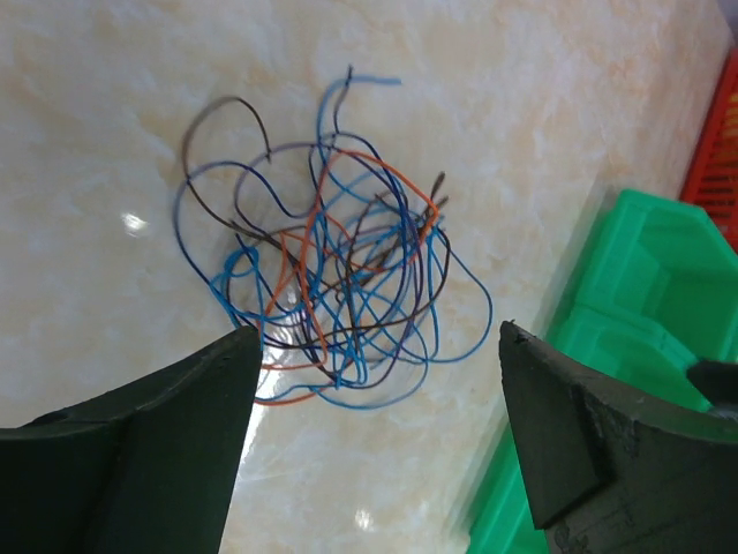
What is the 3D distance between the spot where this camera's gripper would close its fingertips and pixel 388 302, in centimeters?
17.6

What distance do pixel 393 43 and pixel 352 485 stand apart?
313 mm

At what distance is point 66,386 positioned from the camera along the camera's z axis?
0.23 meters

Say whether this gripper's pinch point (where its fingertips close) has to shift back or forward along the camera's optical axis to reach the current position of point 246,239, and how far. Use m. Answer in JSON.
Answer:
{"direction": "forward", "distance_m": 0.116}

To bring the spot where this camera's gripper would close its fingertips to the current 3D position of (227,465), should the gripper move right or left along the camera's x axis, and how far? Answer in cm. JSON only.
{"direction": "left", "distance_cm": 4.0}

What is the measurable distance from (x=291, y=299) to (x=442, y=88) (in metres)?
0.18

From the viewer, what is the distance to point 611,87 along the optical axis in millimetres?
427

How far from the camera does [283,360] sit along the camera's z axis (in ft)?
0.95

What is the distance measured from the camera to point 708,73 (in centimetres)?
52.1

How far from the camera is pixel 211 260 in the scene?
0.26m

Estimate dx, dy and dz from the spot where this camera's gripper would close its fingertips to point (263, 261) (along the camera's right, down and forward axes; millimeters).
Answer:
(-68, -29, 123)

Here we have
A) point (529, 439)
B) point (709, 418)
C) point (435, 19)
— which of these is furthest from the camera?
point (435, 19)

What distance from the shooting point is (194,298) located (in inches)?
10.01

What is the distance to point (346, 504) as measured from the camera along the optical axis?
13.06 inches

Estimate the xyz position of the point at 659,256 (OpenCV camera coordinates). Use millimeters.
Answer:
(312, -23, 490)

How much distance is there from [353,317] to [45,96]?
0.675 feet

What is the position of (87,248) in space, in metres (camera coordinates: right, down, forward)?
(-0.144, -0.015, 0.223)

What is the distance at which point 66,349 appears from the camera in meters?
0.23

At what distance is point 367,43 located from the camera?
28.7cm

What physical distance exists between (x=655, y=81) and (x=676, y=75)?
0.04 meters

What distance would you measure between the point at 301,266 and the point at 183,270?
0.07 m

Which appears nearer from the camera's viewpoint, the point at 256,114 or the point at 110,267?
the point at 110,267

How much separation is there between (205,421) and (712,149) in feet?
2.02

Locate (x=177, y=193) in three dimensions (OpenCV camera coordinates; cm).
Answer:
(-10.7, -4.5, 24.1)

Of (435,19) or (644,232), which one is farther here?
(644,232)

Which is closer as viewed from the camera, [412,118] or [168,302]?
[168,302]

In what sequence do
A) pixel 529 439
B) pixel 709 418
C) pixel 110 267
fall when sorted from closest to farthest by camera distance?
pixel 709 418 < pixel 529 439 < pixel 110 267
